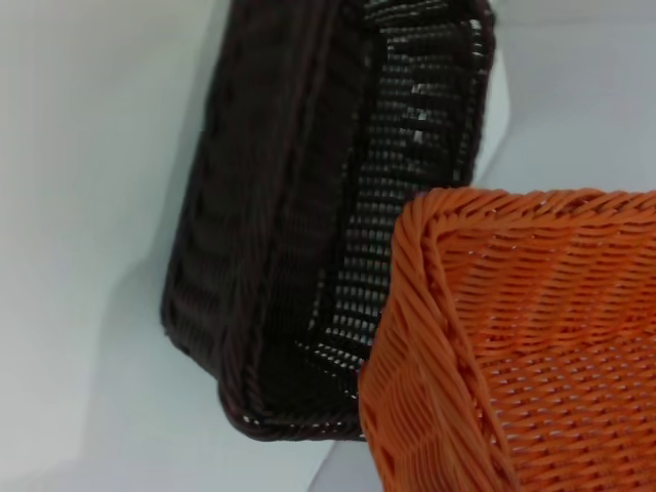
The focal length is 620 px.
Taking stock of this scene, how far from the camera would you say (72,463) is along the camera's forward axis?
1.064ft

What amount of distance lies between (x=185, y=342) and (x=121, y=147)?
106 millimetres

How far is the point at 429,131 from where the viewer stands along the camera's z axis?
0.455 metres

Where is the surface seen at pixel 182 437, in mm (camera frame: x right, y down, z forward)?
(-94, 117, 386)

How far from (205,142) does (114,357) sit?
12.6cm

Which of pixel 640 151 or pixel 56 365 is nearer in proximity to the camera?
pixel 56 365

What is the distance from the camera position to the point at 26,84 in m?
0.273

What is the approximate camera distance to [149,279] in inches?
13.53

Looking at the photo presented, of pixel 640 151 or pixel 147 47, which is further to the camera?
pixel 640 151

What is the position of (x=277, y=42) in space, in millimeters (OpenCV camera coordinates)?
(-28, -98, 297)

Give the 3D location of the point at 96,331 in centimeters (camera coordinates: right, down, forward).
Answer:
(-12.3, 4.3, 32.3)

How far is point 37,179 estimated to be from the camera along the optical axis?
284 mm

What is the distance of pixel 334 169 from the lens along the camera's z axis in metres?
0.462

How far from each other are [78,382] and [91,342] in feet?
0.069

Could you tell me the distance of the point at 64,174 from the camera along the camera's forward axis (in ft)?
0.963

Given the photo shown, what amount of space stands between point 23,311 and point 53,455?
8.0cm

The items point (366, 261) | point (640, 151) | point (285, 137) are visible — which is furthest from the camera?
point (640, 151)

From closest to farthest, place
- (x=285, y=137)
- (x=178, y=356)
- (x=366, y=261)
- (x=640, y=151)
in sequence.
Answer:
1. (x=285, y=137)
2. (x=178, y=356)
3. (x=366, y=261)
4. (x=640, y=151)

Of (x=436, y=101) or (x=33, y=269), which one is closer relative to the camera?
(x=33, y=269)

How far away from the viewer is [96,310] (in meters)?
0.320

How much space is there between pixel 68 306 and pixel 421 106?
28.0cm

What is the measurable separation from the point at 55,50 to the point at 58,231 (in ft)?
0.270

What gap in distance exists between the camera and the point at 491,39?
44.0 centimetres
